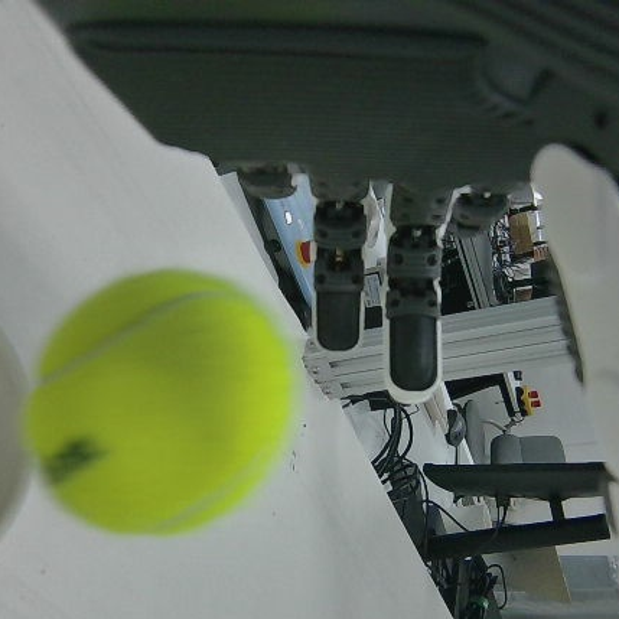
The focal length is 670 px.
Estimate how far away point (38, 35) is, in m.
0.402
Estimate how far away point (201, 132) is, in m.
0.087
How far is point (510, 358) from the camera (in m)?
0.612
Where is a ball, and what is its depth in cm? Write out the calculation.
Pixel: (159, 401)
Endpoints: (42, 471), (282, 334)
Span in pixels = √((282 - 42)² + (471 - 334)²) = 276 px
Actual span ≈ 7.7 cm
Distance from the camera = focal length · actual span / span in pixels = 670 · 7.7 / 276 = 18.7 cm
